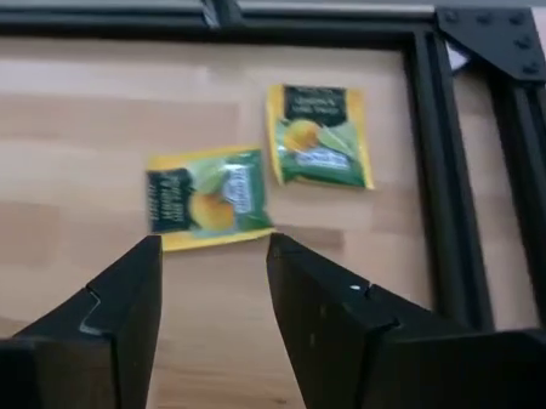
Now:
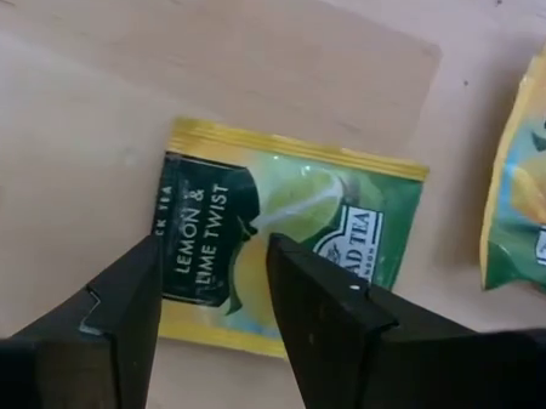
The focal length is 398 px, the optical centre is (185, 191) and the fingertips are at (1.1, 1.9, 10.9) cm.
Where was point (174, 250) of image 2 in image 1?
[160, 209]
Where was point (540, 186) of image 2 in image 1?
[293, 138]
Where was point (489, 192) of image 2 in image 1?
[271, 146]
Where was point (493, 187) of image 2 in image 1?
[272, 144]
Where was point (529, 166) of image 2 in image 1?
[286, 133]
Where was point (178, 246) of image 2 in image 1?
[162, 207]
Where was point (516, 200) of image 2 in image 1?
[283, 146]
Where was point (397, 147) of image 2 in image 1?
[231, 142]
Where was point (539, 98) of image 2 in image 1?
[277, 108]
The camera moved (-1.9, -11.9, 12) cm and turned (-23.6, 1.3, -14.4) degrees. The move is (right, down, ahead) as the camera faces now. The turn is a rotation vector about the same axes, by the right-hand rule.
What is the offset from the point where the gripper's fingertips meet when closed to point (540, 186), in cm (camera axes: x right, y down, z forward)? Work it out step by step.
Same point in image 1: (293, 138)
Lens distortion: small
Corrected for the turn = (293, 138) rotated by (23.6, -1.3, 14.4) degrees = (331, -13)
Disparity in x = 331 − 540 = -209 px
Pixels from centre = 331 − 185 = 146 px
Depth = (focal length × move right − pixels from centre × move ahead) / disparity = (398 × (-1.9) − 146 × 12) / (-209) = (-756.2 − 1752) / (-209) = -2508.2 / (-209) = 12.0 cm
Right of the camera ≈ 10.9 cm
Down from the camera ≈ -0.2 cm
Offset = (right, down, depth) − fingertips = (10.9, -0.2, 12.0) − (1.1, 1.9, 10.9) = (9.8, -2.1, 1.1) cm
If I closed now, would that point be between the fingertips? no
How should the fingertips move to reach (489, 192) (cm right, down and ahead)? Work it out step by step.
Same point in image 1: (271, 146)
Lens distortion: small
Corrected for the turn = (271, 146) rotated by (23.6, -1.3, 14.4) degrees = (304, -10)
Disparity in y = -10 − 192 = -202 px
Pixels from centre = -10 − 191 = -201 px
Depth = (focal length × move down − pixels from centre × move ahead) / disparity = (398 × (-11.9) − (-201) × 12) / (-202) = (-4736.2 − (-2412)) / (-202) = -2324.2 / (-202) = 11.5 cm
Right of the camera = (x − centre x) × depth / focal length = (489 − 185) × 11.5 / 398 = 8.8 cm
Down from the camera = (y − centre y) × depth / focal length = (192 − 191) × 11.5 / 398 = 0.0 cm
Offset = (right, down, depth) − fingertips = (8.8, 0.0, 11.5) − (1.1, 1.9, 10.9) = (7.7, -1.9, 0.6) cm
If I closed now, would that point be between the fingertips? no
